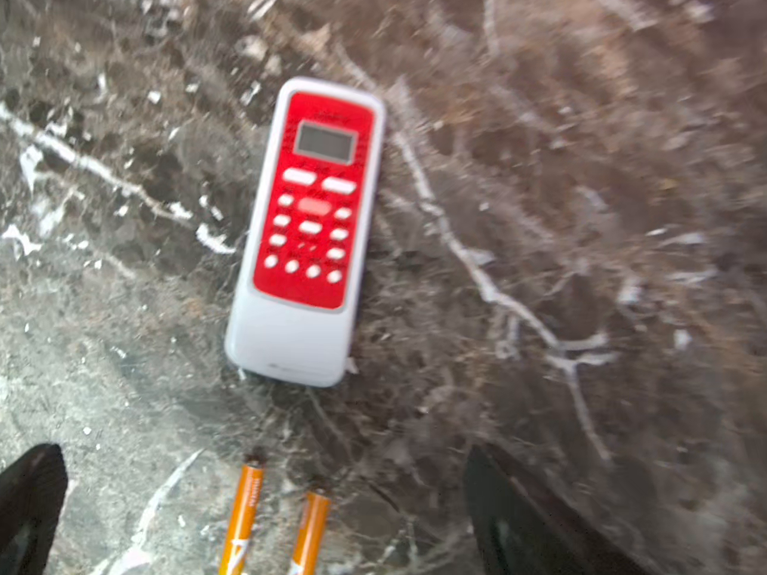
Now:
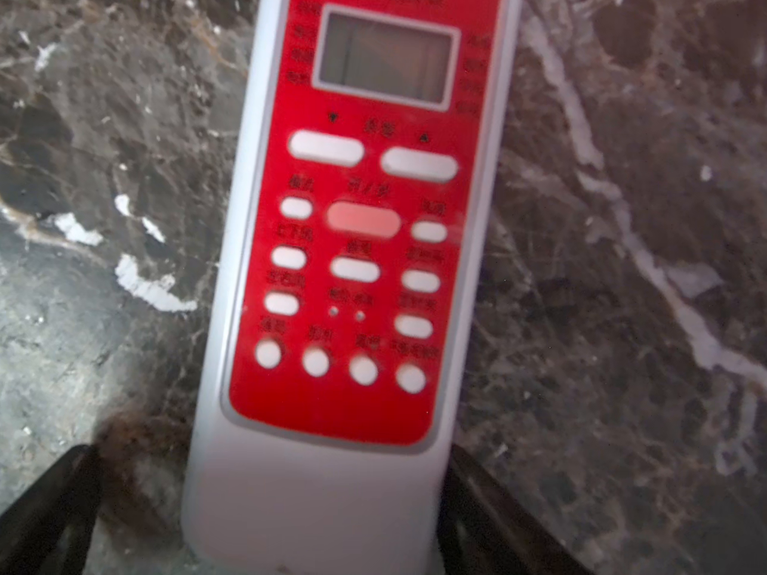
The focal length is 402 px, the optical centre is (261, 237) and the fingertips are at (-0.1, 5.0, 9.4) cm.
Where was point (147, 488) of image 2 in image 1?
[202, 342]
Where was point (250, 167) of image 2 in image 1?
[267, 182]
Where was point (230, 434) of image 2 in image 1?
[252, 298]
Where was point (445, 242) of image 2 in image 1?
[349, 218]
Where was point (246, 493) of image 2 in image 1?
[256, 328]
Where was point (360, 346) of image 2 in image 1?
[311, 261]
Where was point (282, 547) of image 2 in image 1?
[272, 357]
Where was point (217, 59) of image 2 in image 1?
[253, 139]
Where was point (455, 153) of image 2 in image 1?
[354, 181]
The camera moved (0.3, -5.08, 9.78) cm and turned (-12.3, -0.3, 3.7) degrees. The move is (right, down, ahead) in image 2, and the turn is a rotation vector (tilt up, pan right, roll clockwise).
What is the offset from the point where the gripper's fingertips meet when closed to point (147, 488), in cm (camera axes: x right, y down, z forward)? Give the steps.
Match in image 1: (202, 342)
Lens distortion: small
Corrected for the turn = (202, 342) rotated by (12.3, 0.3, -3.7) degrees = (210, 257)
Shift in y = 257 - 488 = -231 px
Pixels from centre = 257 - 237 = 20 px
Depth = (focal length · move down - pixels from centre · move ahead) / shift = (402 · (-5.08) - 20 · 9.78) / (-231) = (-2042.16 - 195.6) / (-231) = -2237.76 / (-231) = 9.7 cm
Right of the camera ≈ -2.7 cm
Down from the camera ≈ 5.7 cm
From the fingertips = (right, down, depth) - fingertips = (-2.7, 5.7, 9.7) - (-0.1, 5.0, 9.4) = (-2.6, 0.7, 0.3) cm
Would closing now pinch that exact spot? maybe
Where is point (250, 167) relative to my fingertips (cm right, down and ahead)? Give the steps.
Match in image 1: (267, 182)
Lens distortion: small
Corrected for the turn = (267, 182) rotated by (12.3, 0.3, -3.7) degrees = (263, 90)
Shift in y = 90 - 167 = -77 px
Pixels from centre = 90 - 237 = -147 px
Depth = (focal length · move down - pixels from centre · move ahead) / shift = (402 · (-5.08) - (-147) · 9.78) / (-77) = (-2042.16 - (-1437.66)) / (-77) = -604.5 / (-77) = 7.9 cm
Right of the camera = (x - centre x) · depth / focal length = (250 - 261) · 7.9 / 402 = -0.2 cm
Down from the camera = (y - centre y) · depth / focal length = (167 - 237) · 7.9 / 402 = -1.4 cm
From the fingertips = (right, down, depth) - fingertips = (-0.2, -1.4, 7.9) - (-0.1, 5.0, 9.4) = (-0.1, -6.4, -1.5) cm
Would closing now pinch that exact spot? no
